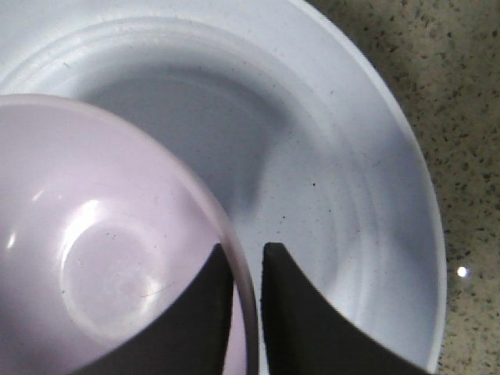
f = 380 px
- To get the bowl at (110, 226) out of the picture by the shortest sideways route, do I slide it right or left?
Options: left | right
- left
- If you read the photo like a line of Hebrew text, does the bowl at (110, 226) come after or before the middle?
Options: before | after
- after
